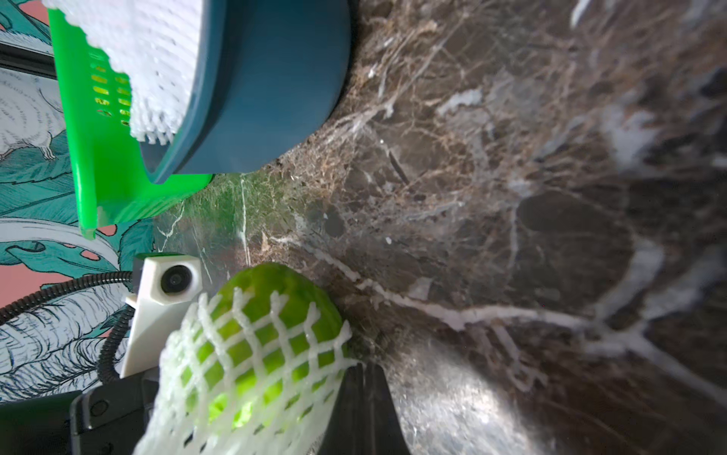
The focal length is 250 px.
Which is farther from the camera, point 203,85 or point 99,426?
point 99,426

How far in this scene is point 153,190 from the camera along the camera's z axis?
22.3cm

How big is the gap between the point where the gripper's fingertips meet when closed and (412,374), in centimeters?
3.1

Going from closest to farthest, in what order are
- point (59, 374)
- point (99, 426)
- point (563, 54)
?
point (563, 54), point (99, 426), point (59, 374)

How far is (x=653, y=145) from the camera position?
6.1cm

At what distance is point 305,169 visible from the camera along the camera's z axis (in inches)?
6.19

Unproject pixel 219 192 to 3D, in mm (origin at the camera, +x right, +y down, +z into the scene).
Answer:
(-144, -39, 261)

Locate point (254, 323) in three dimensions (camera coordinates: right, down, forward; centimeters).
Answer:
(-4.2, 3.4, 10.2)

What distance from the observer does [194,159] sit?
12.6cm

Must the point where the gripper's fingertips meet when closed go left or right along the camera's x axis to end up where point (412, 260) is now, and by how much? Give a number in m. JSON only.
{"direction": "right", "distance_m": 0.022}

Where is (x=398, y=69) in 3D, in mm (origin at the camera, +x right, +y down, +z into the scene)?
(16, -64, 107)

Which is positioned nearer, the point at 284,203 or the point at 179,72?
the point at 179,72

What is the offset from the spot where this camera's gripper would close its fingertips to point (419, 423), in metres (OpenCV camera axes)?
(0.026, 0.028, 0.018)

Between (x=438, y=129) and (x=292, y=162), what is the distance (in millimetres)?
102

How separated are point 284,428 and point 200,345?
4.5cm

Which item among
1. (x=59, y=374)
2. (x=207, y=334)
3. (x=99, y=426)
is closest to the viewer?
(x=207, y=334)

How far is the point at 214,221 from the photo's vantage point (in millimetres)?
276

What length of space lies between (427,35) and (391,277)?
0.302 ft

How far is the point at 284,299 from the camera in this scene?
0.365 feet

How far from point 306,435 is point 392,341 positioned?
0.051m

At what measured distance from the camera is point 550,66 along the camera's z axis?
0.239 feet

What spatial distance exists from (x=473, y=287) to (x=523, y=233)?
2.4cm

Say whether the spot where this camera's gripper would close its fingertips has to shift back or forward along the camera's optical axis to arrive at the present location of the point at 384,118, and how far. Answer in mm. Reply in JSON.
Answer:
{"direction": "forward", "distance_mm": 19}

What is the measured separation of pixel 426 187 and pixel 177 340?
0.403 ft

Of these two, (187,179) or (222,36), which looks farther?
(187,179)

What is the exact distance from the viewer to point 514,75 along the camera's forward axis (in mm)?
79

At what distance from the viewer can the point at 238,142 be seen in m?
0.121
